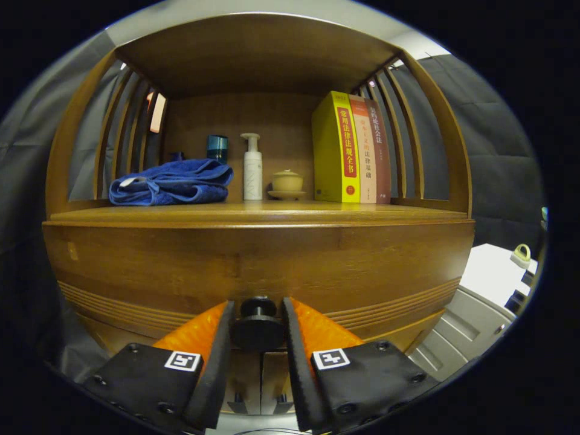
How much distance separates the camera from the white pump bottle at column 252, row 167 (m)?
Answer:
0.459m
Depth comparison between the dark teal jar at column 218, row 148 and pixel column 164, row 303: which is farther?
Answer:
the dark teal jar at column 218, row 148
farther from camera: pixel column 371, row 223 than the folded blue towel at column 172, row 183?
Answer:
no
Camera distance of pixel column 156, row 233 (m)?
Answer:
0.126m
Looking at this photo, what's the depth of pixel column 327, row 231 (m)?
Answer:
0.147m
